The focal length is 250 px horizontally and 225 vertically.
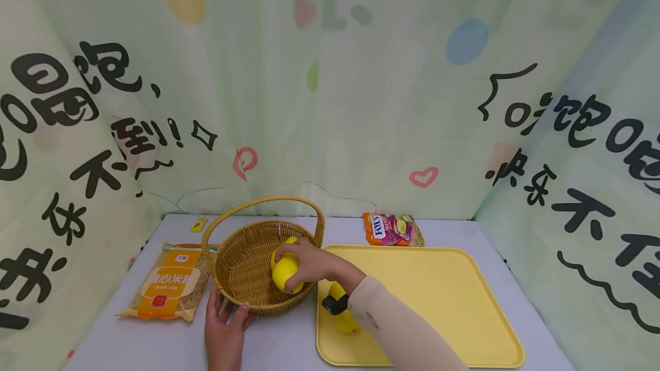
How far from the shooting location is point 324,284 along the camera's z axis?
63.2 cm

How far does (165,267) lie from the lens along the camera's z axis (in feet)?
1.975

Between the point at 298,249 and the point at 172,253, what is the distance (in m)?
0.350

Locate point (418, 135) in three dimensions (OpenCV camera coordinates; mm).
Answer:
(224, -140, 651)

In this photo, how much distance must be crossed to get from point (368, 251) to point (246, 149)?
0.448 meters

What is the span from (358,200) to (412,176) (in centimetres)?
17.9

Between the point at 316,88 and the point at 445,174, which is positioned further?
the point at 445,174

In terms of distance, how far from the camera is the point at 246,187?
0.725m

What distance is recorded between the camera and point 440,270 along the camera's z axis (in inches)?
26.18

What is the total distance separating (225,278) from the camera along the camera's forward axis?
613 mm

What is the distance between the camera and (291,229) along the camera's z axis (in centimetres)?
69.0

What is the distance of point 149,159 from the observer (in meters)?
0.655

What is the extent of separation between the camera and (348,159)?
2.235ft

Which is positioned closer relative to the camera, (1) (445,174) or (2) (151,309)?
(2) (151,309)

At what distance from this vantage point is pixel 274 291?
601 mm

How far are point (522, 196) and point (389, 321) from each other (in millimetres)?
554

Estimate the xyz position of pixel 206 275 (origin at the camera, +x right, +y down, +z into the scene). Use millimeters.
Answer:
(-305, 246, 615)

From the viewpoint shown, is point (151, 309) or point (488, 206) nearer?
point (151, 309)

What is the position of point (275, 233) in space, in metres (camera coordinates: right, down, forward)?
(-0.153, 0.150, 0.706)

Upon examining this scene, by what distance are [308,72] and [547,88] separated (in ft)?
1.666

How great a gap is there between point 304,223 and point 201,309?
389mm
